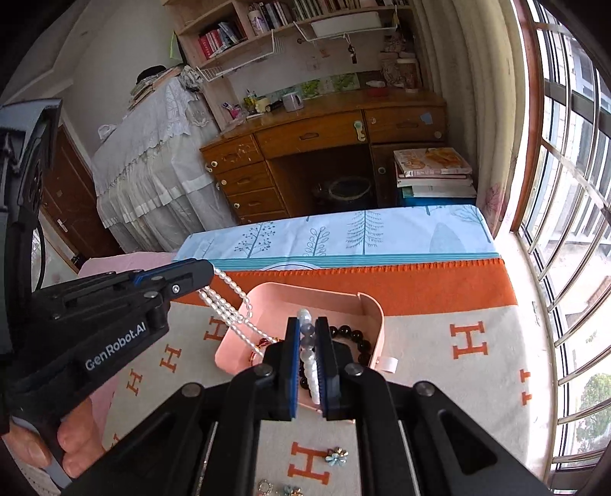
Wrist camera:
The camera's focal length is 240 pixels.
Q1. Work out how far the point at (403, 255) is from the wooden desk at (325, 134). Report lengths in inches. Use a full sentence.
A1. The distance of the point at (403, 255) from the wooden desk at (325, 134) is about 29.9 inches.

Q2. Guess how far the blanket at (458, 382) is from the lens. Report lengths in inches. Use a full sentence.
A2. From the viewpoint of this photo, the blanket at (458, 382) is 7.3 inches away.

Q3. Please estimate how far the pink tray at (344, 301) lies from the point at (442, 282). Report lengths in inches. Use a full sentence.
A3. The pink tray at (344, 301) and the point at (442, 282) sit about 5.4 inches from each other.

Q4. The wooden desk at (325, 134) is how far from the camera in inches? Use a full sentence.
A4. The distance from the camera to the wooden desk at (325, 134) comes out to 34.1 inches.

